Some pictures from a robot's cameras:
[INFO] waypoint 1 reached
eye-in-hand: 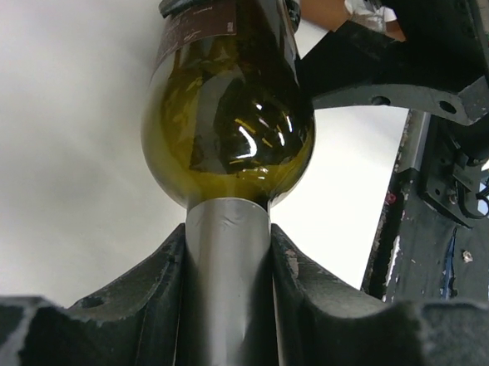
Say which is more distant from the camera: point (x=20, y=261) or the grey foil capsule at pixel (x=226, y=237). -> point (x=20, y=261)
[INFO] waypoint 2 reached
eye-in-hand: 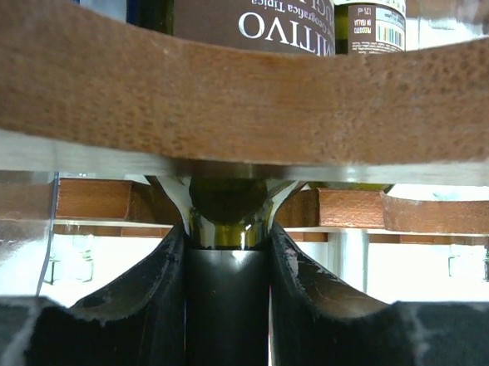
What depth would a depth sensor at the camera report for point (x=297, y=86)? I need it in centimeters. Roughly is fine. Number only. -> 6
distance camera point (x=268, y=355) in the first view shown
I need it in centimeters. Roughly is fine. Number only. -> 9
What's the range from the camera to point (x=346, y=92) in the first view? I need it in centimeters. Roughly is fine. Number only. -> 16
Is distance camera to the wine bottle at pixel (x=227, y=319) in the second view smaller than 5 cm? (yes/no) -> no
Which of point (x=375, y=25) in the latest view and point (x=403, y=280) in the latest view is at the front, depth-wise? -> point (x=375, y=25) in the latest view
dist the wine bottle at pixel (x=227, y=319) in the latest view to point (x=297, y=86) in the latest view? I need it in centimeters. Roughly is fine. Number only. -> 8
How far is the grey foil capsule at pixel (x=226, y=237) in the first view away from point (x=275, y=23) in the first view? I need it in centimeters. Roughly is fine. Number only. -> 11
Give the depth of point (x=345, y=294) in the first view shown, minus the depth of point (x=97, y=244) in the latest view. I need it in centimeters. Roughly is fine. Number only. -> -19
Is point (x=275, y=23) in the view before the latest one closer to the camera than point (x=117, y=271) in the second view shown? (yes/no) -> yes
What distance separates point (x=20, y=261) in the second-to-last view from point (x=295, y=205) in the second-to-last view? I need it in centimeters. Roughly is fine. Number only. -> 18
